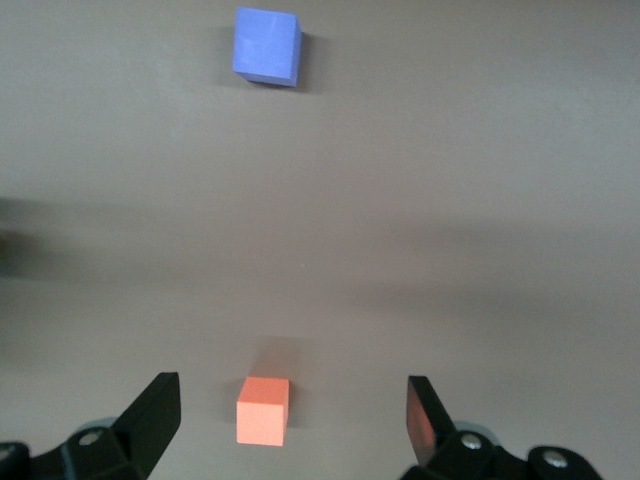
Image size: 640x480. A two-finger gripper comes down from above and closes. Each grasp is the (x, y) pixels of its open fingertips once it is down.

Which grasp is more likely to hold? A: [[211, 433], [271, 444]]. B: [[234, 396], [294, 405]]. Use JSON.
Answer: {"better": "B", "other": "misses"}

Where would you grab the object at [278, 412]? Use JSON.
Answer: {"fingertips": [[235, 407], [293, 411]]}

